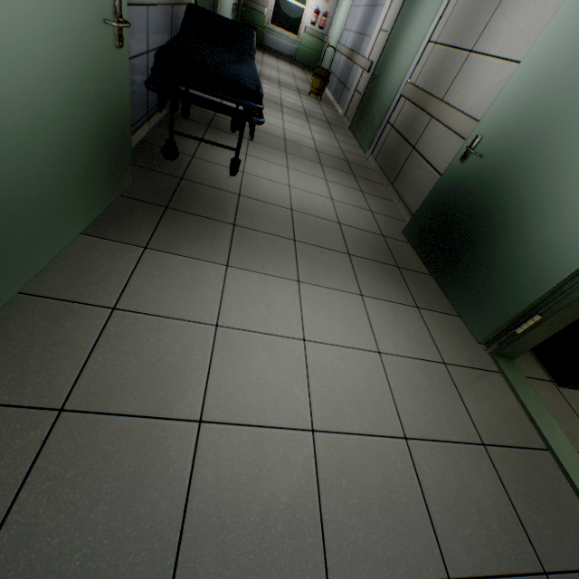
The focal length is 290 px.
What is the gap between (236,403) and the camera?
130cm

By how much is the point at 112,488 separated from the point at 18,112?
136 centimetres

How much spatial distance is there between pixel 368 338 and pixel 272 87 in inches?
269

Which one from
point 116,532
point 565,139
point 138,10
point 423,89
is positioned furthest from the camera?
point 423,89

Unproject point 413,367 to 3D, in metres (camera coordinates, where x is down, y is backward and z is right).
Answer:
(0.49, -1.81, 0.78)

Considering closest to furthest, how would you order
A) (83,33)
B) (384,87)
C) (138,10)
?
(83,33), (138,10), (384,87)

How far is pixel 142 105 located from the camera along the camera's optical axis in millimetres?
2658

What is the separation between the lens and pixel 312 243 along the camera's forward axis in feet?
8.02

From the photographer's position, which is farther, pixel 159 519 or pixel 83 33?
pixel 83 33

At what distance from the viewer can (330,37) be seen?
9.55 meters

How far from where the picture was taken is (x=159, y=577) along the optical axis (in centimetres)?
86

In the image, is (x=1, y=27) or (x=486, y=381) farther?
(x=486, y=381)

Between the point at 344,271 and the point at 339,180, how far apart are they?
1.92 meters

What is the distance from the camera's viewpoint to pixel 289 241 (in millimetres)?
2355

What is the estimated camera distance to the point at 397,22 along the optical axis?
486 centimetres

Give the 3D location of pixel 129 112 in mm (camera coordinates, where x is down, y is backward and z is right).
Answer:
(-1114, -1823, -1006)

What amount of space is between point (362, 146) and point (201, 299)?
15.8 feet

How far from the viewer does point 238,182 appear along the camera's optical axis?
279 cm

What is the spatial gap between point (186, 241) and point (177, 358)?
898mm

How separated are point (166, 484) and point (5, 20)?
161cm

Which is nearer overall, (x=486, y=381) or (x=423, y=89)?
(x=486, y=381)

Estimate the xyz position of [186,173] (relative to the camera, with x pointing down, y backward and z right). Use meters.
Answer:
(-1.04, -2.58, -0.92)

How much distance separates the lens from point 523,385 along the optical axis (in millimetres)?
1992
